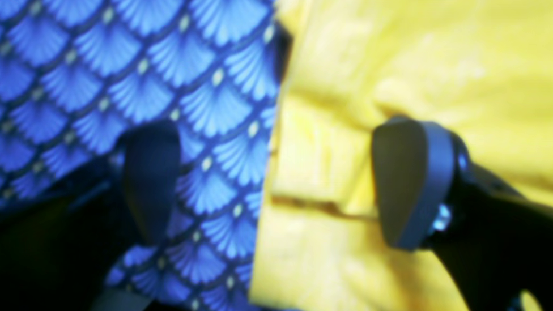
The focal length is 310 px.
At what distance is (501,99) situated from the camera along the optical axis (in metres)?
0.112

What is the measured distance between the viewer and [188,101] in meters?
0.140

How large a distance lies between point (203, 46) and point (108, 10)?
0.049 m

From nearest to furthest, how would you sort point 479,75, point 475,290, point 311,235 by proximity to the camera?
point 475,290 < point 479,75 < point 311,235

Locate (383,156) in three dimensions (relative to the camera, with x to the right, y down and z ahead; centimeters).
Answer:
(3.4, 0.0, 9.7)

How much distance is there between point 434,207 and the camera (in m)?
0.076

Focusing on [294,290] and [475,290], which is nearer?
[475,290]

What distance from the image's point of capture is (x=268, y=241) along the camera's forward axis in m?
0.142

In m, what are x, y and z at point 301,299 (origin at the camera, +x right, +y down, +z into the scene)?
(0.012, 0.068, 0.144)

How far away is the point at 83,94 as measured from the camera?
0.152 meters

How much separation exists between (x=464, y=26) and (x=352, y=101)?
0.153 feet

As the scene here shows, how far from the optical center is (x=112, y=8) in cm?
13.9

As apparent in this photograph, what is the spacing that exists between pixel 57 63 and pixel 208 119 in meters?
0.082

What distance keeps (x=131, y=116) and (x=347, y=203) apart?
10.9 cm

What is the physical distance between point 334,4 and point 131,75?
0.096 meters

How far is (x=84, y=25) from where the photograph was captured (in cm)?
14.4

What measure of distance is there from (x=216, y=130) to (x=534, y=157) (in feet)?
0.413

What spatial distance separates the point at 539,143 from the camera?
0.362ft

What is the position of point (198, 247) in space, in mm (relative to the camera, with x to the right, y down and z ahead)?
(-40, 47, 157)

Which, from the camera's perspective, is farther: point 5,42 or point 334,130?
point 5,42

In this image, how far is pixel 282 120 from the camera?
0.425ft

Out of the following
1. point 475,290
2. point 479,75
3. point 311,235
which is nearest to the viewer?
point 475,290

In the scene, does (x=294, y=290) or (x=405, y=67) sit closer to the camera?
(x=405, y=67)
